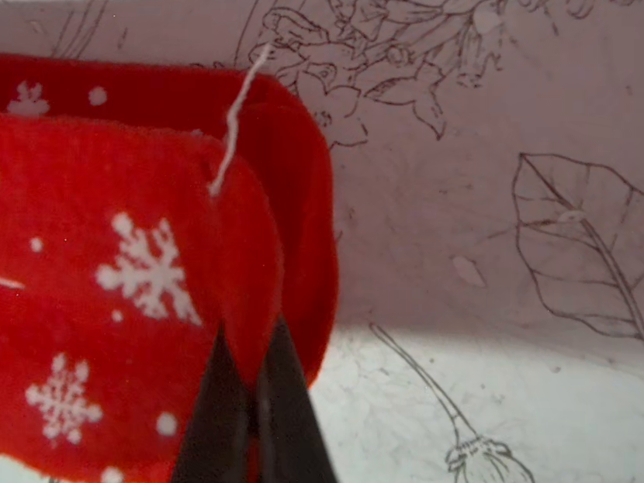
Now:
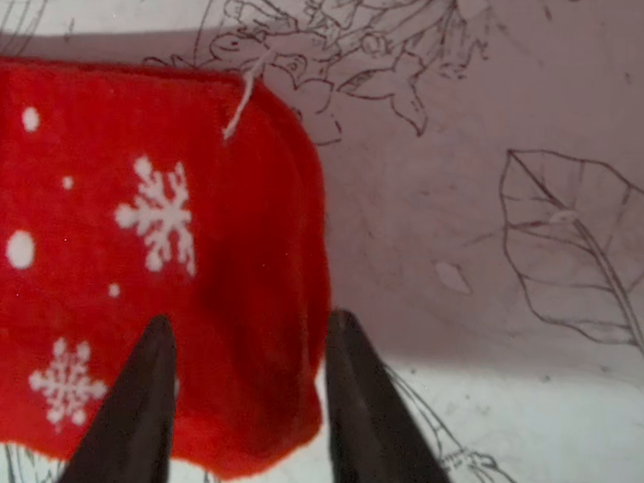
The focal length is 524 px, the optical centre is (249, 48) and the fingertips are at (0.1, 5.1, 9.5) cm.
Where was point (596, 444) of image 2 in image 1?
[604, 434]
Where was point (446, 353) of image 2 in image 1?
[462, 343]
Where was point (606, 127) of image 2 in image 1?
[610, 134]
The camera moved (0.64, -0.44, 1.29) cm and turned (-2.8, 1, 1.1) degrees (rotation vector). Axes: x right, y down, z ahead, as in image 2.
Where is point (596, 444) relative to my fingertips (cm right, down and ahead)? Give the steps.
In image 1: (604, 434)
Lens distortion: small
Without the rotation = (604, 434) rotated by (2.8, -1, -1.1) degrees = (586, 385)
Shift in y = 385 - 444 = -59 px
Pixels from centre = 385 - 48 = 337 px
Depth = (focal length × move down - pixels from centre × move ahead) / shift = (524 × (-0.44) - 337 × 1.29) / (-59) = (-230.56 - 434.73) / (-59) = -665.29 / (-59) = 11.3 cm
Right of the camera ≈ 7.5 cm
Down from the camera ≈ 8.0 cm
From the fingertips = (right, down, depth) - fingertips = (7.5, 8.0, 11.3) - (0.1, 5.1, 9.5) = (7.4, 2.9, 1.8) cm
Between the fingers? no
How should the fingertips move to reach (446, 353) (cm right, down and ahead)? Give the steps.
In image 1: (462, 343)
Lens distortion: small
Without the rotation = (462, 343) rotated by (2.8, -1, -1.1) degrees = (451, 304)
Shift in y = 304 - 353 = -49 px
Pixels from centre = 304 - 48 = 256 px
Depth = (focal length × move down - pixels from centre × move ahead) / shift = (524 × (-0.44) - 256 × 1.29) / (-49) = (-230.56 - 330.24) / (-49) = -560.8 / (-49) = 11.4 cm
Right of the camera ≈ 4.3 cm
Down from the camera ≈ 6.2 cm
From the fingertips = (right, down, depth) - fingertips = (4.3, 6.2, 11.4) - (0.1, 5.1, 9.5) = (4.2, 1.1, 1.9) cm
Between the fingers? no
